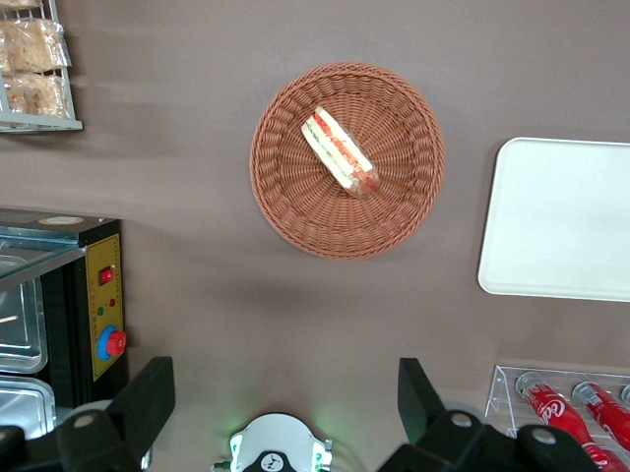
Quick check: how far is the spot at (200, 85) from the basket at (294, 210)?
Answer: Estimated: 9.8 inches.
What is the depth value of the spot at (178, 316)?
Answer: Somewhere near 27.7 inches.
How far is the sandwich at (341, 152) from me, looking through this camera?
Answer: 20.7 inches.
What distance separates the basket at (294, 210) from the camera?
Answer: Estimated at 24.9 inches.
How distant is the sandwich at (341, 152) from the spot at (78, 279)?
Answer: Roughly 16.7 inches in a straight line.
Tell me the distance from the viewpoint to the spot at (475, 312).
Answer: About 26.9 inches.
What is the distance between the camera and the spot at (160, 39)?
Answer: I'd estimate 23.3 inches.
